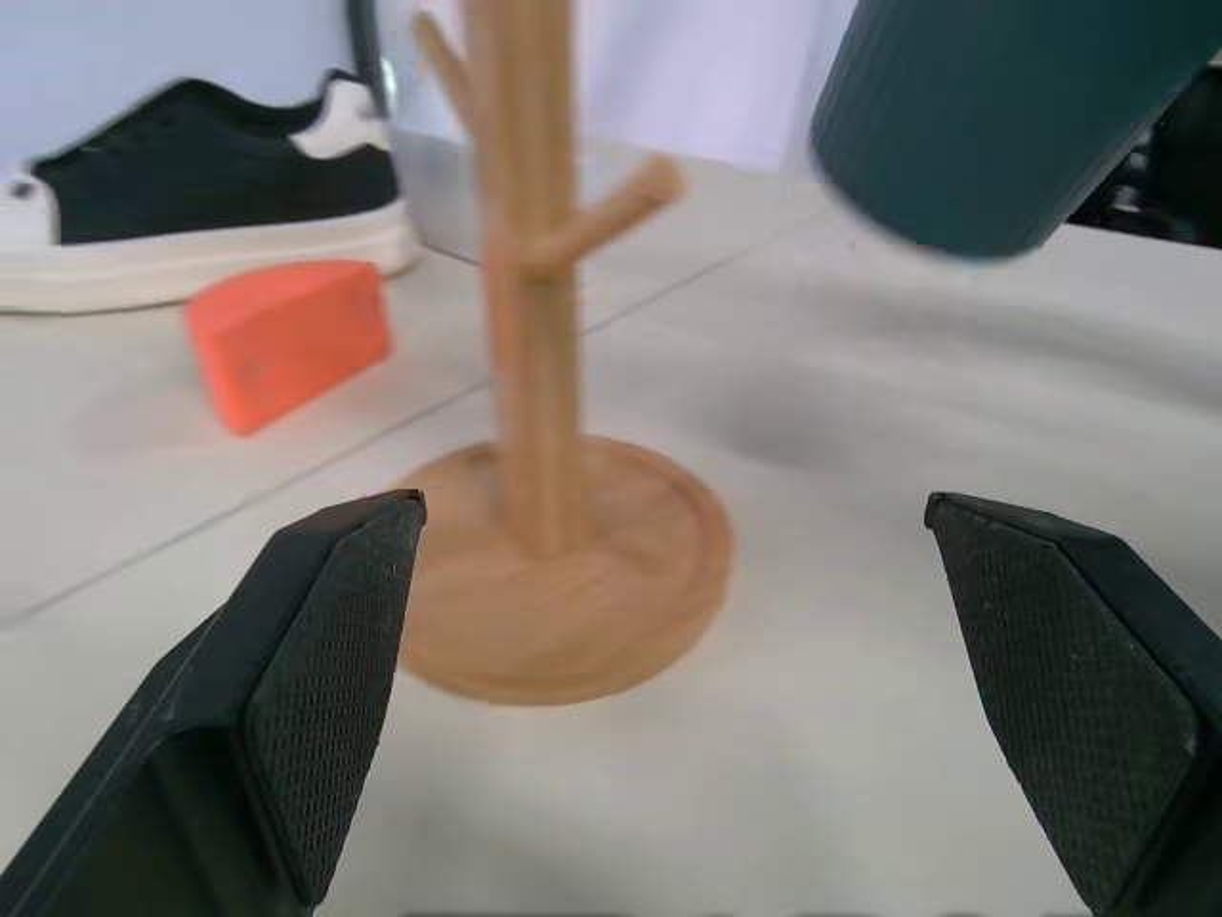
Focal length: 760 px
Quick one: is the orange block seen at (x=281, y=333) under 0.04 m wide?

no

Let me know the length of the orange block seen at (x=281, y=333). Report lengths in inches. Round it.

The overall length of the orange block seen at (x=281, y=333) works out to 4 in.

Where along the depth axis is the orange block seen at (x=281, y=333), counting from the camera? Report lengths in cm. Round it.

In camera coordinates, the orange block seen at (x=281, y=333) has a depth of 33 cm.

